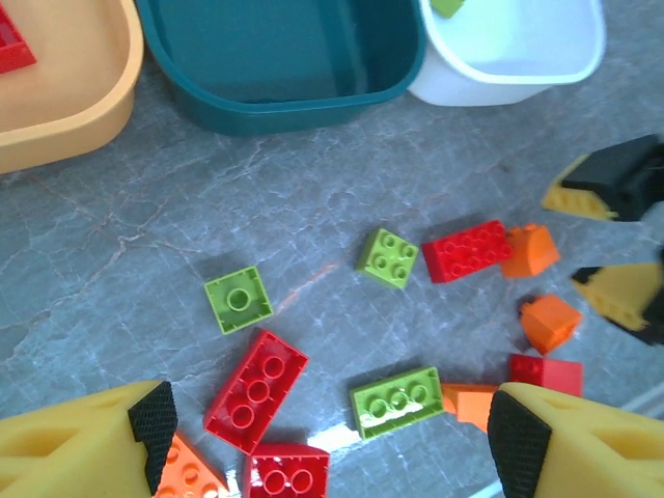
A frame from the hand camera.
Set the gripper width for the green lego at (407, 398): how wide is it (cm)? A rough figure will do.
3 cm
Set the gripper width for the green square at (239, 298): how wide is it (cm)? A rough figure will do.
3 cm
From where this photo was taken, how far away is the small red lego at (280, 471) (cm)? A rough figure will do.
23 cm
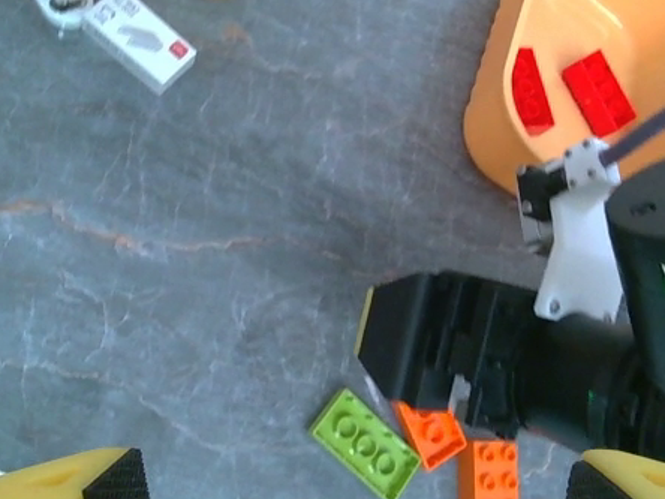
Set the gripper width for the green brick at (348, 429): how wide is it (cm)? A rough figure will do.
3 cm
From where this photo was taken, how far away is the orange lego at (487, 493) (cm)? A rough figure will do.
35 cm
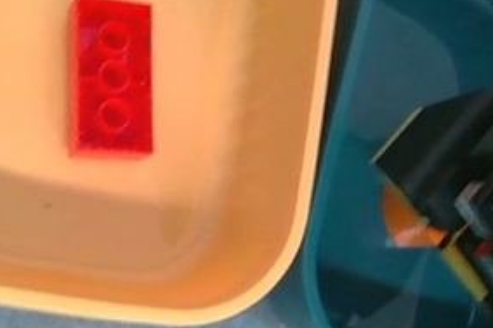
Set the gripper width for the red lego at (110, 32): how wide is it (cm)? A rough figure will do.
3 cm
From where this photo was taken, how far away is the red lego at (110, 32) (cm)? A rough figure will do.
28 cm
